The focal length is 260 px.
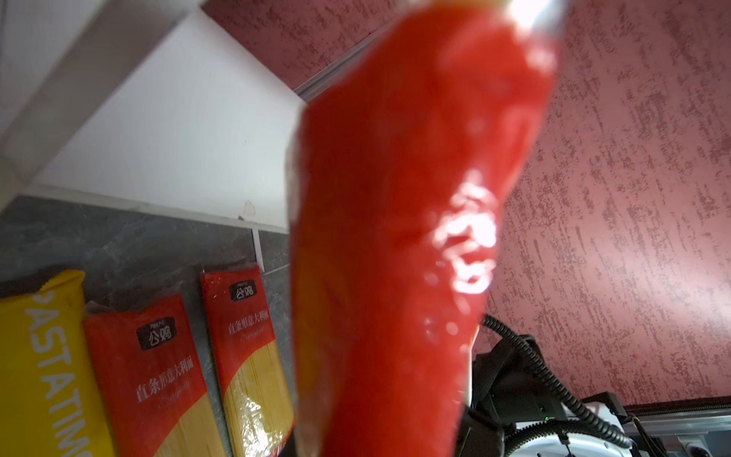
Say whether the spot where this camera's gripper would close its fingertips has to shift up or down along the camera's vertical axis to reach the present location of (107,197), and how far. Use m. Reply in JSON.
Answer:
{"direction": "up", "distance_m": 0.065}

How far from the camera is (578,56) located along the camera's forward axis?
549 mm

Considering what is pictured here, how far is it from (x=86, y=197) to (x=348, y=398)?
15.4 centimetres

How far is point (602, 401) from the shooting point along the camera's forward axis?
363 millimetres

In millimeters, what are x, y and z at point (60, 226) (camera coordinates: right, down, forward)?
(-271, -1, 229)

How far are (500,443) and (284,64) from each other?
750 millimetres

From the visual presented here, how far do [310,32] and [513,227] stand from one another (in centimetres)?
63.9

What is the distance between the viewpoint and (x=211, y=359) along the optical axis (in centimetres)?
30.7

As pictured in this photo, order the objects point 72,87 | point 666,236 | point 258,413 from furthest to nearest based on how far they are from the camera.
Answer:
1. point 666,236
2. point 258,413
3. point 72,87

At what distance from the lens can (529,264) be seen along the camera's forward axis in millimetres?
630

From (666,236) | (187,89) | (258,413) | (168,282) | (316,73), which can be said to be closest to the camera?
(187,89)

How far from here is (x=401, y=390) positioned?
0.330 feet

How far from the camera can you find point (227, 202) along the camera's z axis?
195mm

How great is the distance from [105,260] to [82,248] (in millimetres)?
20

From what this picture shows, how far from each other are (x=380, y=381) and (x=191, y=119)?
20.8 centimetres

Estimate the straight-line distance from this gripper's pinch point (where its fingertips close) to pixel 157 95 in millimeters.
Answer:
206

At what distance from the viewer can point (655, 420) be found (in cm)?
56.0

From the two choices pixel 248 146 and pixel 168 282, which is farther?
pixel 168 282

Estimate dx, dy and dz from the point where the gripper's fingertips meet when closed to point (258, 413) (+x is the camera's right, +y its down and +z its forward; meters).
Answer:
(-0.128, 0.164, 0.219)

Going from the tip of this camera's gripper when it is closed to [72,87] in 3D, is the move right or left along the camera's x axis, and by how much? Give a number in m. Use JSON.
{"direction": "left", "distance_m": 0.083}

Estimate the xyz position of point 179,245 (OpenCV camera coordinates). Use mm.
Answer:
(-226, 22, 316)

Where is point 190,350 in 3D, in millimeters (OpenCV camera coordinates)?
(-182, 123, 271)

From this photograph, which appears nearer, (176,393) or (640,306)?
(176,393)

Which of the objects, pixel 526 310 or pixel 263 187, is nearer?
pixel 263 187

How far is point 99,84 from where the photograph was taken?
0.074 meters

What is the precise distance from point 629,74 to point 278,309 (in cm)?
81.0

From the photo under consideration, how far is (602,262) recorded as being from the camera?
57.8 centimetres
